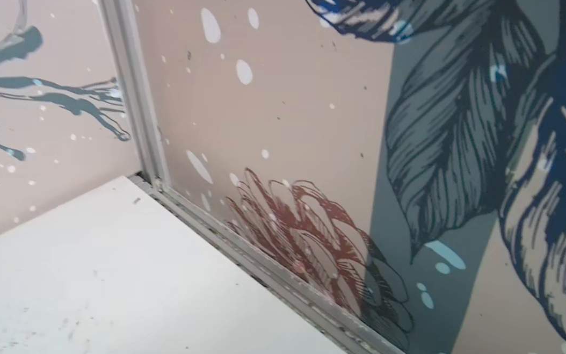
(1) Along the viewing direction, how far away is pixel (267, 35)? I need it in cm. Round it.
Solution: 34 centimetres
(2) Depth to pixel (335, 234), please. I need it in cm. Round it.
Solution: 39 centimetres
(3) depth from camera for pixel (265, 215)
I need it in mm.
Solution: 460 millimetres
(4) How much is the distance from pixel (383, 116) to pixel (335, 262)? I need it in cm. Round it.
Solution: 17 centimetres
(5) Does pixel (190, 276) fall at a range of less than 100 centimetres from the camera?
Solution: yes
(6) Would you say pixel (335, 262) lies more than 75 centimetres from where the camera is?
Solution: no
